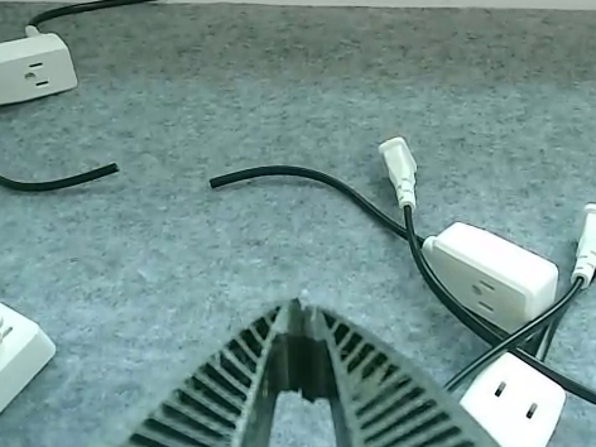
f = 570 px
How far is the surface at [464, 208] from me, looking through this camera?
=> 270 millimetres from the camera.
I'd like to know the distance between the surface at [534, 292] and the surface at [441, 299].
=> ~36 millimetres
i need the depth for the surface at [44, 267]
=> Estimated at 254 millimetres.
